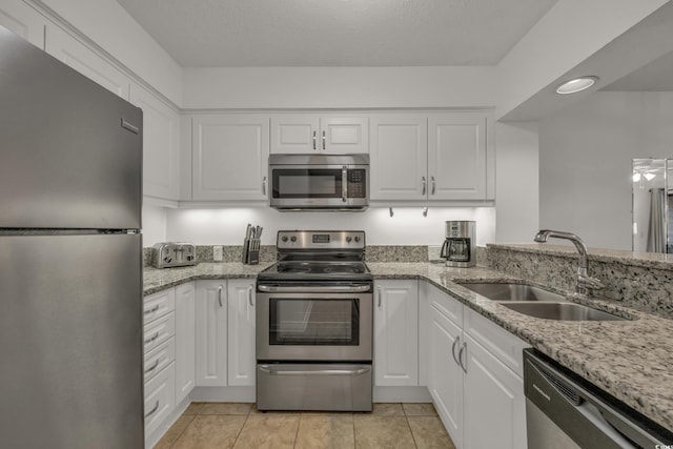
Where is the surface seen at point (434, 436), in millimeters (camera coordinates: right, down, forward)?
(583, 1260, 1866)

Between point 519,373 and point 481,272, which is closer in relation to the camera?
point 519,373

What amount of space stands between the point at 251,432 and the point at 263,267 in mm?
1071

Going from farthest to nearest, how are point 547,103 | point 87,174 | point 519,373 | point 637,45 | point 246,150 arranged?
point 246,150
point 547,103
point 637,45
point 519,373
point 87,174

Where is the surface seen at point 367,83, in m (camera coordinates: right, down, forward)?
(0.25, -1.13, 2.52)

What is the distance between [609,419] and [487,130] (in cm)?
230

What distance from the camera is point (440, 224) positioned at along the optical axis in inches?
112

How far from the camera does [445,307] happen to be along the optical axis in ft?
5.86

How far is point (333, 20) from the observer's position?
1.95 metres

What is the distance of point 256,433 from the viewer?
6.20ft

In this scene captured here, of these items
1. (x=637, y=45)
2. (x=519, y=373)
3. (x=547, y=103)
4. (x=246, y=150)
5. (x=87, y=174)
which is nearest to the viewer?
(x=87, y=174)

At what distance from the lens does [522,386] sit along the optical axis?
104 cm

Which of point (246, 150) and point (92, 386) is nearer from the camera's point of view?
point (92, 386)

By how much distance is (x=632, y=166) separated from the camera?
2895mm

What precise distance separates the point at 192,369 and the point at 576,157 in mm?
3626

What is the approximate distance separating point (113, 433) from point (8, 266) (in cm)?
58

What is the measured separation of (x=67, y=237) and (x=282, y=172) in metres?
1.80

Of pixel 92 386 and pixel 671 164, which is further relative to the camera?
pixel 671 164

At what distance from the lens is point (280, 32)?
2.07 metres

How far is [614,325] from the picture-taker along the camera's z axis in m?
1.02

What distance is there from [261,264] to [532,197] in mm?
2269

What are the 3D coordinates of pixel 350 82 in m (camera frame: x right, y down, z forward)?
(0.11, -1.13, 2.51)

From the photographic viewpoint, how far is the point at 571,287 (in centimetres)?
159
